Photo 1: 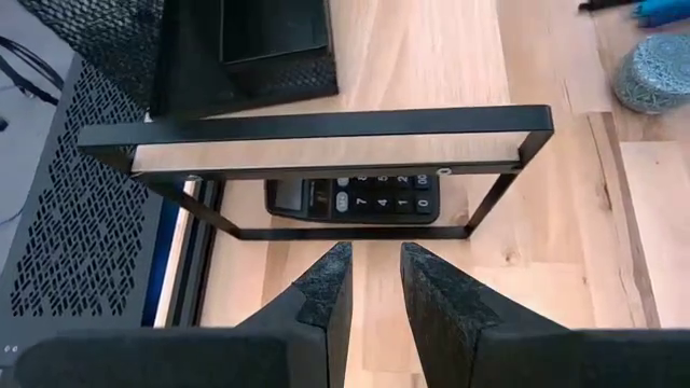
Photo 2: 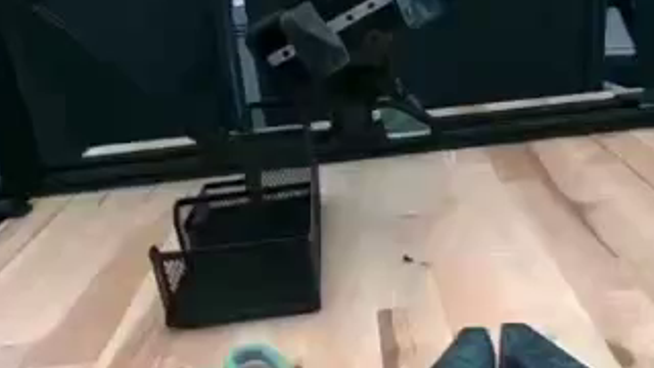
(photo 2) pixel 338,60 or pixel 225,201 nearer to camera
pixel 338,60
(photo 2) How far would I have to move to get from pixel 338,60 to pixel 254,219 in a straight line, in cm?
17.2
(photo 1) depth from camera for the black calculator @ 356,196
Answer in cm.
29.0
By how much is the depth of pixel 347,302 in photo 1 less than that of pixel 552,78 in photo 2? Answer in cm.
140.3
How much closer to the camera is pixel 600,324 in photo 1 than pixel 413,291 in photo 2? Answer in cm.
19.4
